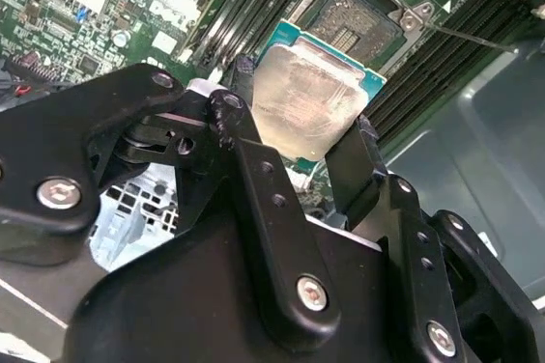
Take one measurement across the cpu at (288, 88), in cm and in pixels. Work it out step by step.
Real size ≈ 4.2 cm
Edge pixels: (255, 68), (350, 126)
Size in pixels = √((350 − 255)² + (126 − 68)²) = 111 px
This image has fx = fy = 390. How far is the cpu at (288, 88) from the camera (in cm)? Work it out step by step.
Distance from the camera = focal length × real size / size in pixels = 390 × 4.2 / 111 = 14.8 cm
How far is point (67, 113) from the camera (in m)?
0.08
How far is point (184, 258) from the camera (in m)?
0.07
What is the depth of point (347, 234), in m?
0.09
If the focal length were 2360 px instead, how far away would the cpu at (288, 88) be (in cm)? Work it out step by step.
Distance from the camera = focal length × real size / size in pixels = 2360 × 4.2 / 111 = 89.3 cm
